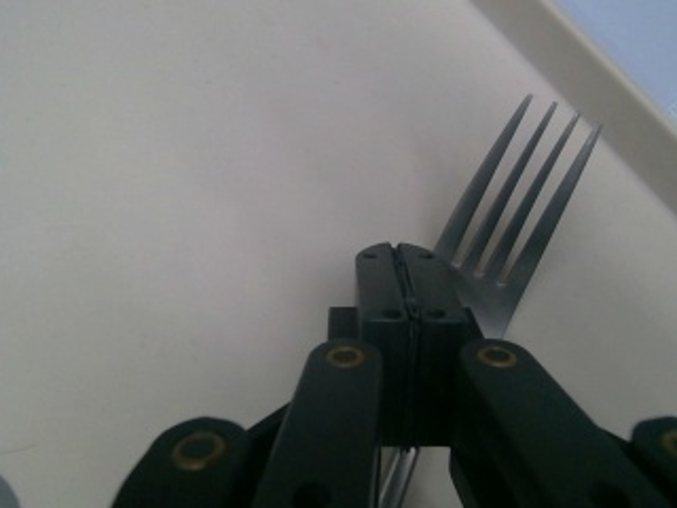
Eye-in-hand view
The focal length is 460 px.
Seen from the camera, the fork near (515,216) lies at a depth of 4.6 inches.
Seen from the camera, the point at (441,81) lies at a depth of 4.9 inches.
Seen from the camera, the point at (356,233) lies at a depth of 4.6 inches.
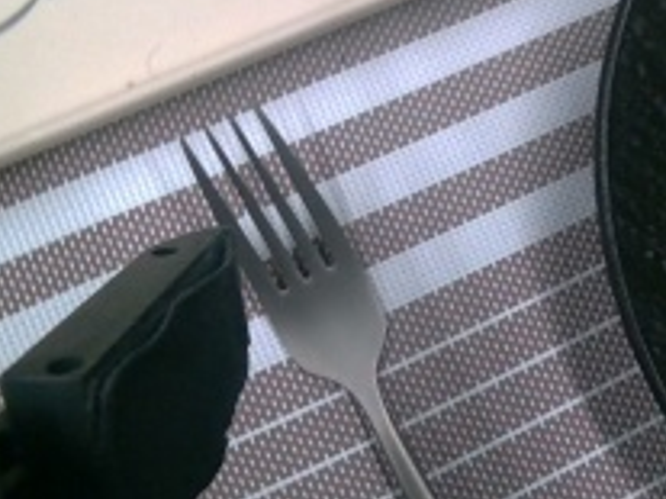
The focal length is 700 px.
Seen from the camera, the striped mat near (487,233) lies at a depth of 6.4 inches.
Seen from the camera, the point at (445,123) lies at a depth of 6.5 inches.
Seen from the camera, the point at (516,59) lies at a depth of 6.5 inches.
